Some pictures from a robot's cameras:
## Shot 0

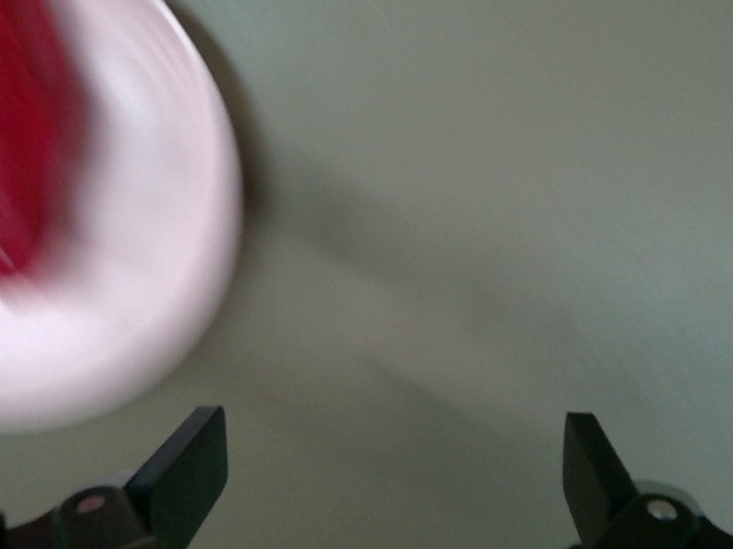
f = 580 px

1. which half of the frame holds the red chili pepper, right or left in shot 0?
left
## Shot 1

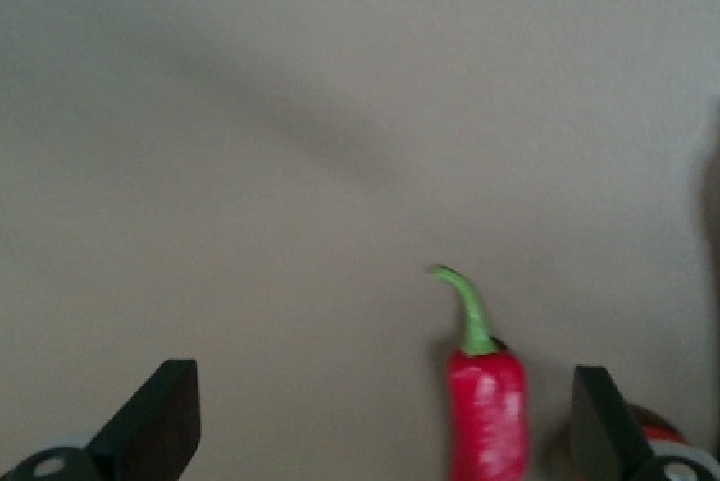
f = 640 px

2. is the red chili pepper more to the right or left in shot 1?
right
